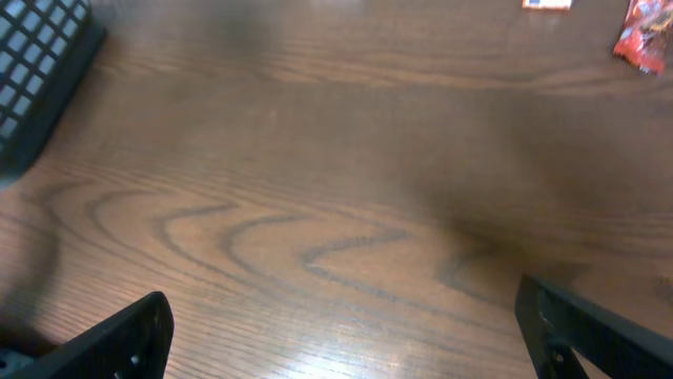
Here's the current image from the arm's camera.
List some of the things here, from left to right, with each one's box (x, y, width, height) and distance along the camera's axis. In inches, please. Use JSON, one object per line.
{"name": "black plastic basket", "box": [0, 0, 105, 187], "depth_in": 19.4}
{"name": "red candy wrapper", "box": [613, 0, 60, 74], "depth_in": 13.5}

